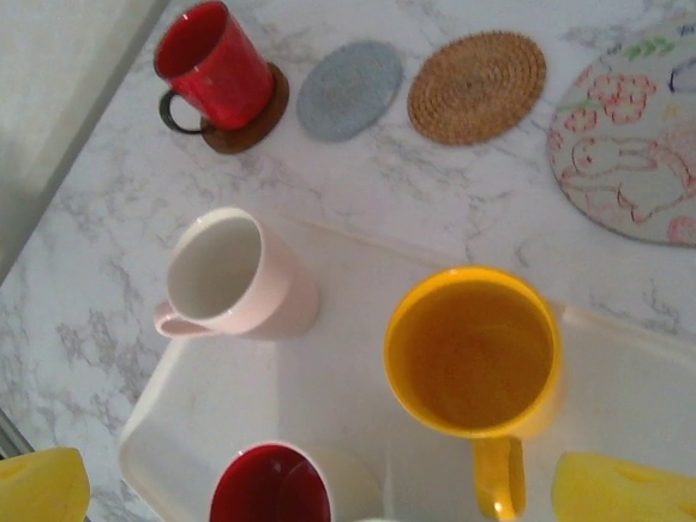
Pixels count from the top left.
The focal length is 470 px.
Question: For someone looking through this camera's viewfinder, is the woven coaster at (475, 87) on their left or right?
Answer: Right

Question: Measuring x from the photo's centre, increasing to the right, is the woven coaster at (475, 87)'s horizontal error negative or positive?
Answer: Positive

